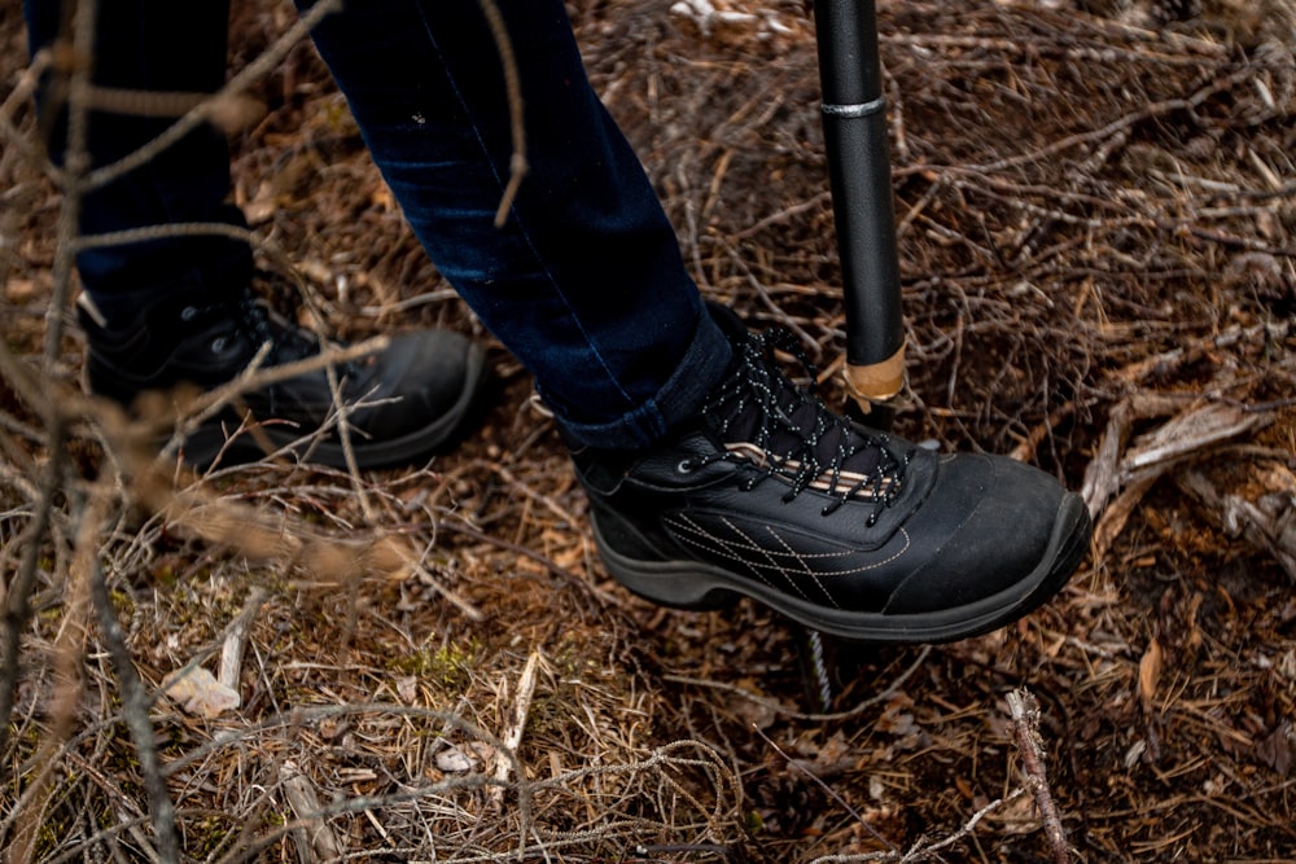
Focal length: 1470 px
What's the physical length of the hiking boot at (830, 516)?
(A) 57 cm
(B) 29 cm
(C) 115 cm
B
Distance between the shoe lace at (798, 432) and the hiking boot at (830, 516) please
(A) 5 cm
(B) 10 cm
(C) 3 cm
A
